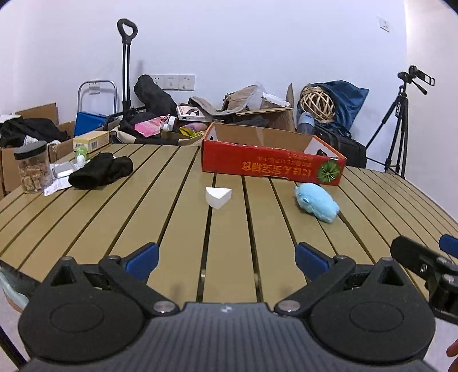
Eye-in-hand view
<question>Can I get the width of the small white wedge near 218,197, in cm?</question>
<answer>Best guess: 4.1 cm.</answer>
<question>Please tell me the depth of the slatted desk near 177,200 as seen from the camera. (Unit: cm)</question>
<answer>35.4 cm or so.</answer>
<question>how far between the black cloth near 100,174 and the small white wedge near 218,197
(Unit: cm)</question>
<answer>Approximately 23.0 cm.</answer>
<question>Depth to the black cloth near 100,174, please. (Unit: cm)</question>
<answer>35.4 cm or so.</answer>
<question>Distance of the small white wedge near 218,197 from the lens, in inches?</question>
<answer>I'd estimate 13.5 in.</answer>
